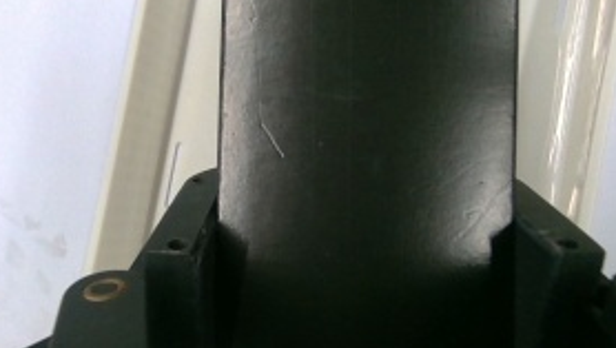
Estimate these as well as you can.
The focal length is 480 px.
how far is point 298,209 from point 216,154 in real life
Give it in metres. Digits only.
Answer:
0.177
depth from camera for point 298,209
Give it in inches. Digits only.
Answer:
3.2
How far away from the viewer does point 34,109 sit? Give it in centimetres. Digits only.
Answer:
27.7
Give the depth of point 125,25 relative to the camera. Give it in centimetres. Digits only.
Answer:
26.8
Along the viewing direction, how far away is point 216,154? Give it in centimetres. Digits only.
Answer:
25.1
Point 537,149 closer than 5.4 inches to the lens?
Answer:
Nope.
